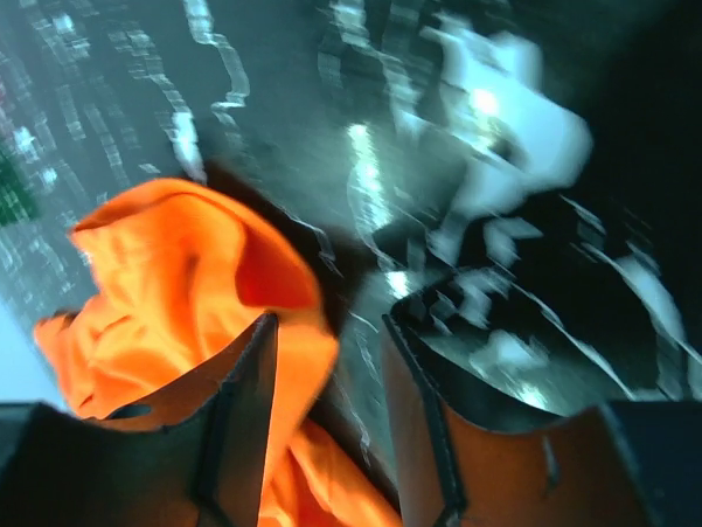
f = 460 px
(1) Fingertips: closer than 6 in to the orange cloth seen at [189, 265]? Yes or no?
Solution: Yes.
